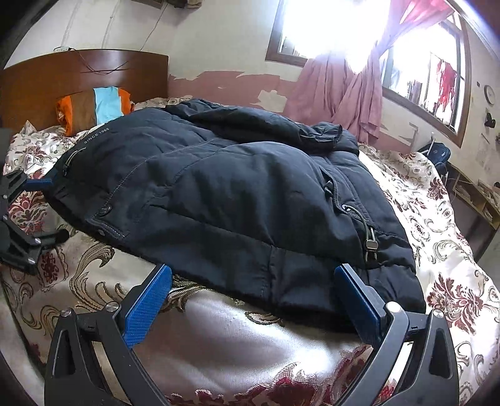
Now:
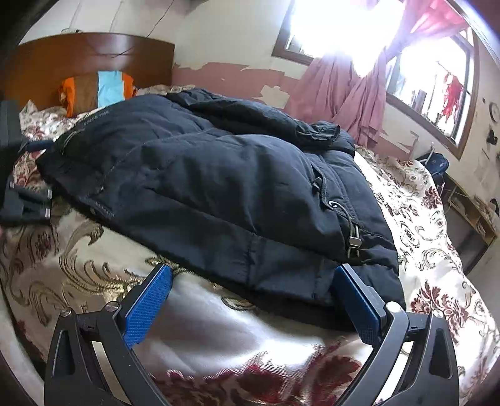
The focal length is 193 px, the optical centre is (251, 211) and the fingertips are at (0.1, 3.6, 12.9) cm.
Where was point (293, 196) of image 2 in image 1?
[307, 204]
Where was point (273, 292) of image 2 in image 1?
[297, 305]
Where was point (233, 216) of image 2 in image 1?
[249, 229]
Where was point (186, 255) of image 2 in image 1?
[204, 273]
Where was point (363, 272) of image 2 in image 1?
[382, 274]
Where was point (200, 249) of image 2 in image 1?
[218, 266]
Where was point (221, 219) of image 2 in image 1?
[237, 233]
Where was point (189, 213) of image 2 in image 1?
[204, 230]
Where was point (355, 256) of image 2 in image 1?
[373, 259]
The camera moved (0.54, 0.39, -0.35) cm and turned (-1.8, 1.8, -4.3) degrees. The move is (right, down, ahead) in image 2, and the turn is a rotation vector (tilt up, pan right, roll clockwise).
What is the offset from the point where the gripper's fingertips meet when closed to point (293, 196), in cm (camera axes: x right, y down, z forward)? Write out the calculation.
Same point in image 1: (307, 204)
Lens distortion: small
Corrected for the turn = (307, 204) rotated by (1.8, -1.8, 4.3) degrees = (301, 202)
Parallax in x = 301 - 293 = 8 px, too small to triangulate
Depth: about 13.9 cm
Right of the camera = (x - centre x) * depth / focal length = (293 - 251) * 13.9 / 193 = 3.0 cm
Down from the camera = (y - centre y) * depth / focal length = (196 - 211) * 13.9 / 193 = -1.1 cm
From the fingertips = (right, down, depth) - fingertips = (3.0, -1.1, 13.9) - (0.1, 3.6, 12.9) = (2.9, -4.7, 1.0) cm
Between the fingers? no
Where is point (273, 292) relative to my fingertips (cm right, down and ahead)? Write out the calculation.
Same point in image 1: (297, 305)
Lens distortion: large, but it has little effect on this depth
Corrected for the turn = (297, 305) rotated by (1.8, -1.8, 4.3) degrees = (283, 300)
Parallax in x = 283 - 273 = 10 px
Pixels from centre = 283 - 251 = 32 px
Depth = (focal length * move right - pixels from centre * move ahead) / parallax = (193 * 0.54 - 32 * (-0.35)) / 10 = (104.22 - (-11.2)) / 10 = 115.42 / 10 = 11.5 cm
Right of the camera: about 1.4 cm
Down from the camera: about 5.2 cm
From the fingertips = (right, down, depth) - fingertips = (1.4, 5.2, 11.5) - (0.1, 3.6, 12.9) = (1.3, 1.6, -1.4) cm
Between the fingers? maybe
